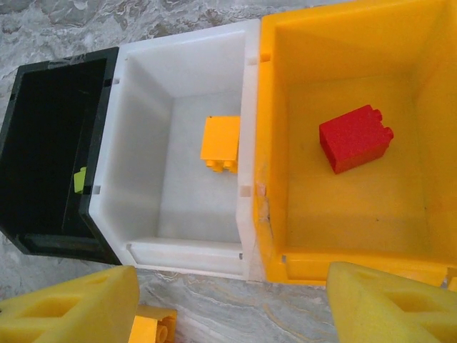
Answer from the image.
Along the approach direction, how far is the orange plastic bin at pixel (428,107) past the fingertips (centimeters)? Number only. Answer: 11.9
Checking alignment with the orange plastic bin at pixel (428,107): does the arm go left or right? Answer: right
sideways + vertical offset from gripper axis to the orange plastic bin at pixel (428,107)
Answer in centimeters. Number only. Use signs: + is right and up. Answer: (13.6, 3.1)
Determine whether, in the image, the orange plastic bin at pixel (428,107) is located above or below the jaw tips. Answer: above
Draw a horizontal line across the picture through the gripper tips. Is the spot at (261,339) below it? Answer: yes
